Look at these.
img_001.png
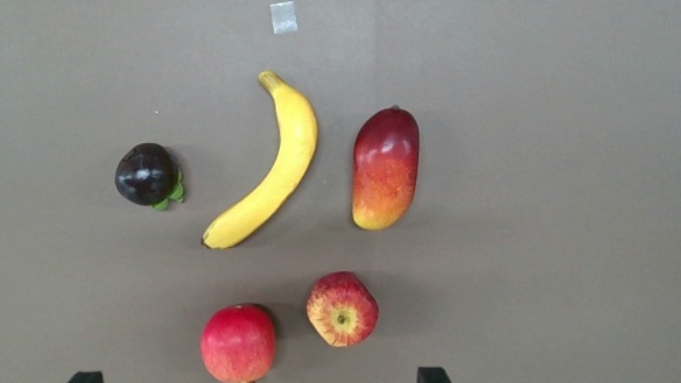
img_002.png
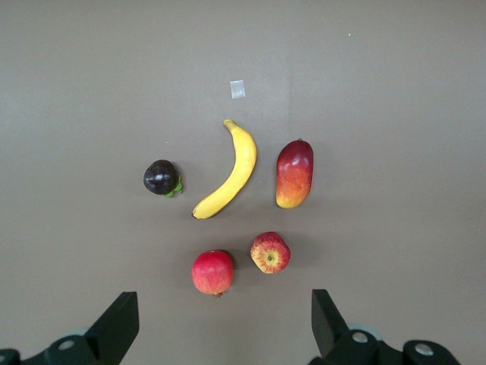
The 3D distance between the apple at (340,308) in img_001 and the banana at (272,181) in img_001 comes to 14.0 cm.
